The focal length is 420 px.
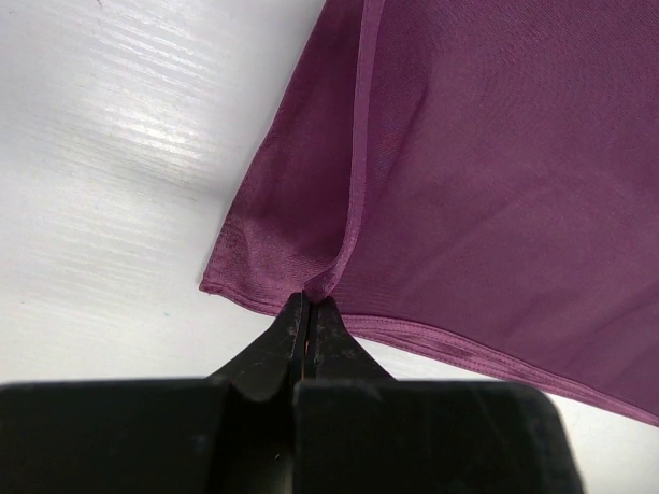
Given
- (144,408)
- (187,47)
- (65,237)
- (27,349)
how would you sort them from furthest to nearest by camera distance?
(27,349) > (65,237) > (187,47) > (144,408)

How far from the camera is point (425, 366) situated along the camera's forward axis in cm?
23.8

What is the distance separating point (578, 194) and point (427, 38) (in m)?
0.103

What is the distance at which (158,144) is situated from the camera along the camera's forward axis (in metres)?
0.162

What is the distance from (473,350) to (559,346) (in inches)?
2.15

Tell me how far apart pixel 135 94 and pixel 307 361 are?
12.0cm

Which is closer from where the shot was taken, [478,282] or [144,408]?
[144,408]

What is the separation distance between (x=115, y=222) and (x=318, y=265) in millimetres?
87

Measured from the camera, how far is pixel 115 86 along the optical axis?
0.150 m

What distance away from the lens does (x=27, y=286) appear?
18.1 cm

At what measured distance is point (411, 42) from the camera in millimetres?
153

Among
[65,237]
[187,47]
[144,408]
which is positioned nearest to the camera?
[144,408]

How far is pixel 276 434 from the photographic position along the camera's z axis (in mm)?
51

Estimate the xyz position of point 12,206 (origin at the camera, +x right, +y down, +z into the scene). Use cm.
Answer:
(-12.5, -1.6, 16.4)

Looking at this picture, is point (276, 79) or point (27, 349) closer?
point (276, 79)

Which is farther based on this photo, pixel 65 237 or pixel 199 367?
pixel 199 367

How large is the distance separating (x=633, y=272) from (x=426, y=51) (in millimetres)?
166

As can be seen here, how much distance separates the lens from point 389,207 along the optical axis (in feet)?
0.603

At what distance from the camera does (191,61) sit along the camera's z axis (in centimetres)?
15.0

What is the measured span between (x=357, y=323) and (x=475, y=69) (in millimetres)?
126

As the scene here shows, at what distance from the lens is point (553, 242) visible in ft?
0.669

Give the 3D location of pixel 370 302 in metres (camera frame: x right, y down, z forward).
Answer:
(0.020, 0.028, 0.209)

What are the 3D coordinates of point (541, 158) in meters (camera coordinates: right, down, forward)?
(0.091, -0.038, 0.181)
